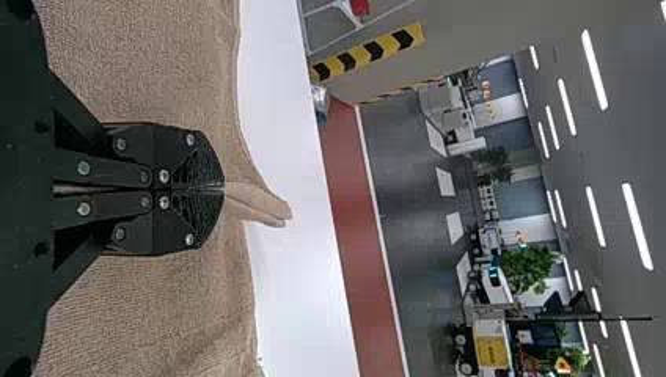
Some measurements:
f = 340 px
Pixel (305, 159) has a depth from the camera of 446 mm.
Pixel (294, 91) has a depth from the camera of 455 mm.
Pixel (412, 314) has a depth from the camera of 3492 mm.
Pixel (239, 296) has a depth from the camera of 275 mm.
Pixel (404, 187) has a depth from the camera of 4222 mm.
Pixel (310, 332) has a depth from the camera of 379 mm.
